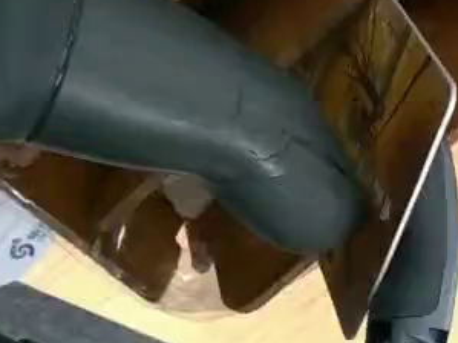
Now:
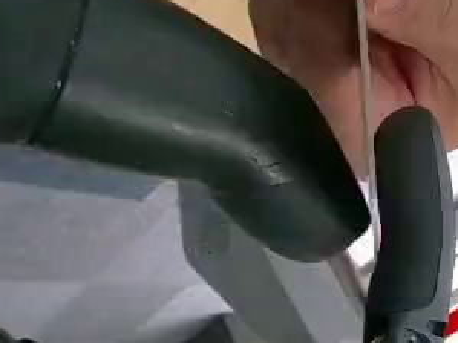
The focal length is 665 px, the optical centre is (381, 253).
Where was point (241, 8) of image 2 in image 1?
out of view
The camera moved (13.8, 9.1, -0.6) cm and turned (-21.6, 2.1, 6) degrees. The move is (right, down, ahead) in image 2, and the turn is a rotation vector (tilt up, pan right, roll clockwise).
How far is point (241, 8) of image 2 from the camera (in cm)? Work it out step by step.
Match in image 1: out of view, so can't triangulate
Estimated depth ≈ 53.7 cm
